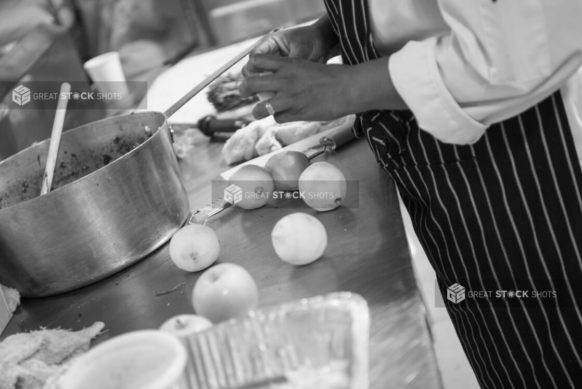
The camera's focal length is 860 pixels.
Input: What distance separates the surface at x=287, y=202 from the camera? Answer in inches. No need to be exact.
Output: 46 inches
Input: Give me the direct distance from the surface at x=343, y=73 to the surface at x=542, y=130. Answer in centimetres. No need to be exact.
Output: 23 centimetres
